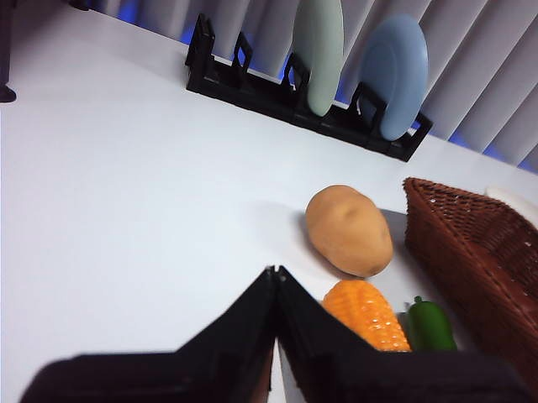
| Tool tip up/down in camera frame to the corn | Down |
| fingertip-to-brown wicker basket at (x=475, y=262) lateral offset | Right by 16.4cm |
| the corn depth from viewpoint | 23.8cm |
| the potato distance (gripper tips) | 18.0cm |
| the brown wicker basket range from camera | 31.5cm |
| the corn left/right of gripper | Right |
